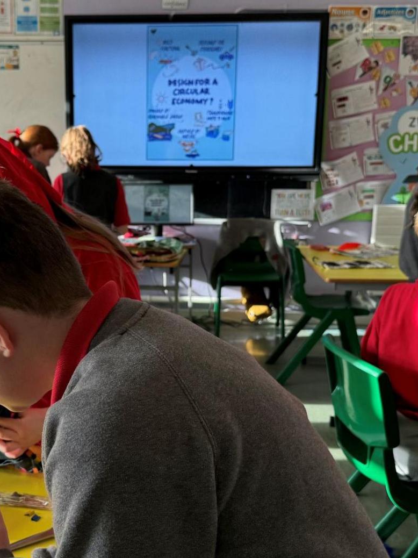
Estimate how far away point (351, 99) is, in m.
5.699
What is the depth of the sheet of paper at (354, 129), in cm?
576.2
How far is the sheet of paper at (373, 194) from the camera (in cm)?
583.2
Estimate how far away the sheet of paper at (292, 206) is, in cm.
590.6
